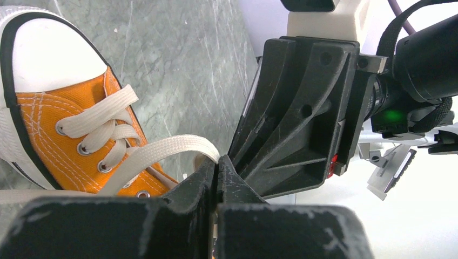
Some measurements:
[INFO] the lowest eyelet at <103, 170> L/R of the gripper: left
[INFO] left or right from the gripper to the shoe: left
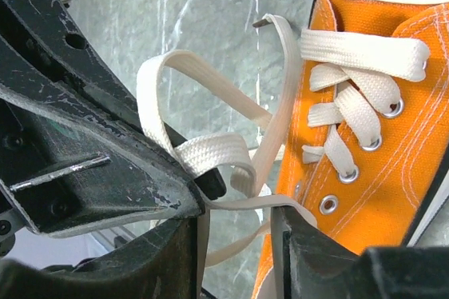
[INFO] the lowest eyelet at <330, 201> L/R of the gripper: right
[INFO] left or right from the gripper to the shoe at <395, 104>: right
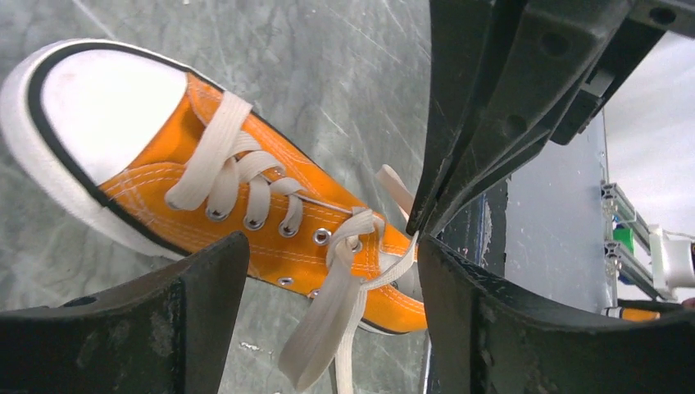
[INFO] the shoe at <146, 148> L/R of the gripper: left
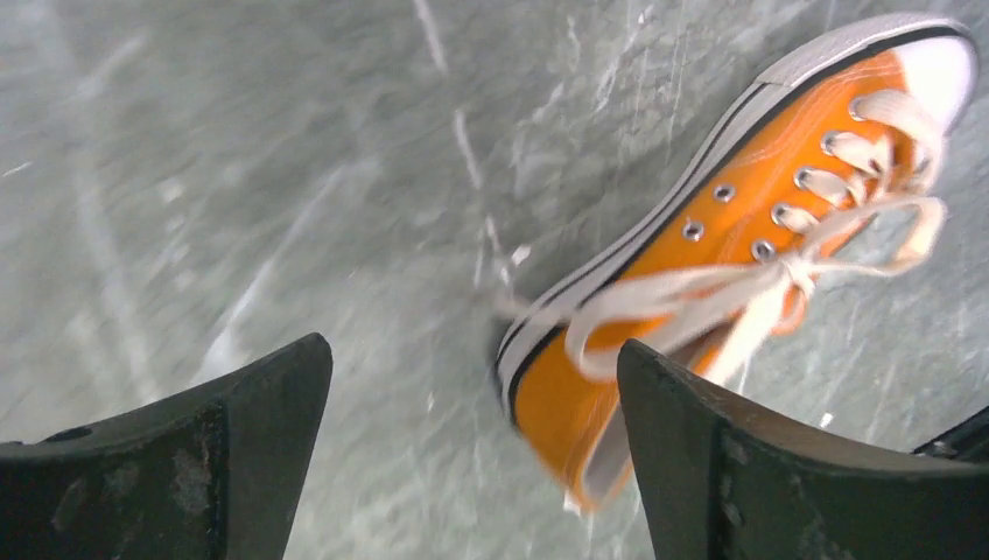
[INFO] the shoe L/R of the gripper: right
